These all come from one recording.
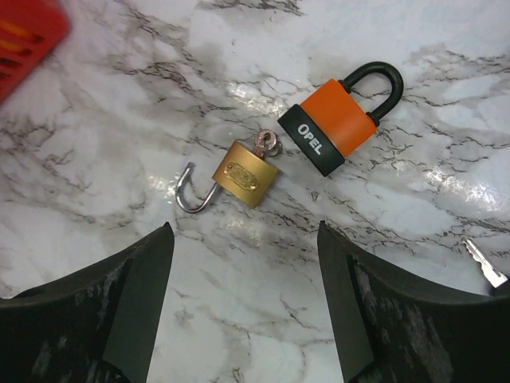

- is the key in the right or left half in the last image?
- right
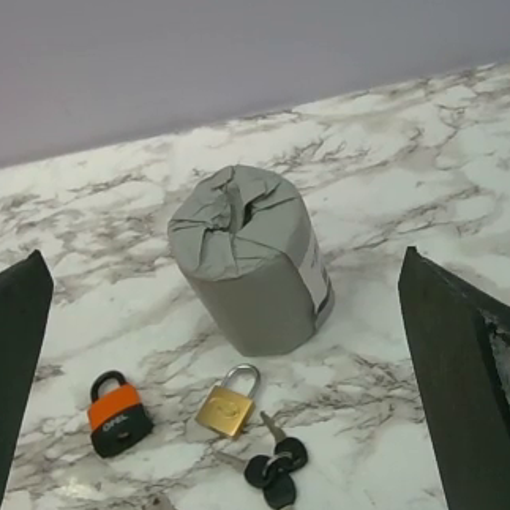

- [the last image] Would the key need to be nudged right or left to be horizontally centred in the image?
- right
